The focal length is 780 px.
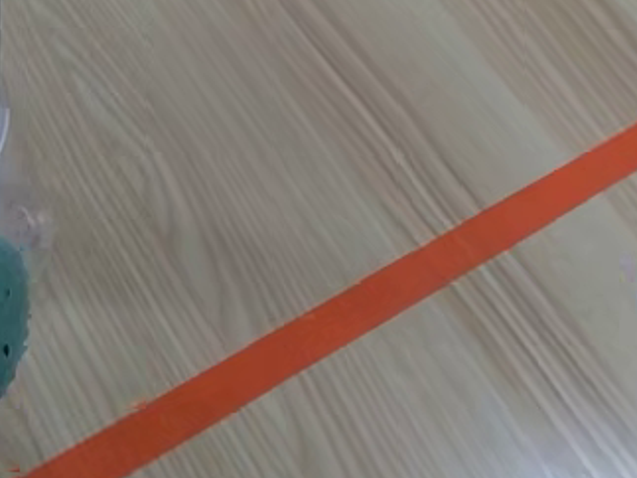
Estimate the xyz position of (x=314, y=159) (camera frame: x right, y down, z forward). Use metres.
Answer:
(-0.001, -0.035, 0.345)

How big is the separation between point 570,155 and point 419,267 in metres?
0.09

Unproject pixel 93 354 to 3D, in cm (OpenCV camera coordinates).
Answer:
(-8.6, 4.5, 31.0)

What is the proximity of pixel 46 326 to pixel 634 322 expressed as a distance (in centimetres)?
23.6

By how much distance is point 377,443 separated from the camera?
29.1 centimetres

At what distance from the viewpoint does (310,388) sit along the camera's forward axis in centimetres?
30.1

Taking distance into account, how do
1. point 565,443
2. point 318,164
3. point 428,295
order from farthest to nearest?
point 318,164, point 428,295, point 565,443

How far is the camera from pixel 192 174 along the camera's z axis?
342 mm

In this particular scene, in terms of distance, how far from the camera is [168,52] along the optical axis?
1.216 feet

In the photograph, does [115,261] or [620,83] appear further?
[620,83]

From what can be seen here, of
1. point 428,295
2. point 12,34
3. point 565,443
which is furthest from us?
point 12,34

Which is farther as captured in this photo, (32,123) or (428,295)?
(32,123)

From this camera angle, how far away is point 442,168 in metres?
0.34

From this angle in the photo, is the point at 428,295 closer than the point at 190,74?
Yes

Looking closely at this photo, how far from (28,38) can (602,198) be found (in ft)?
0.90

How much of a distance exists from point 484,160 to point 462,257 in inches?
1.93

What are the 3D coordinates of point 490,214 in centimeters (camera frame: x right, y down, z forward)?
(7.4, -1.1, 32.9)

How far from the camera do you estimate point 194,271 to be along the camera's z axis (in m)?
0.32

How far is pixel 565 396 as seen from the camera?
296 millimetres

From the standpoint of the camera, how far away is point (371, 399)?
29.8cm

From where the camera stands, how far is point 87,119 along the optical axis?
356 mm

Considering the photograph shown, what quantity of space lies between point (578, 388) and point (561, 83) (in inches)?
5.80

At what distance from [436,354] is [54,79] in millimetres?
212
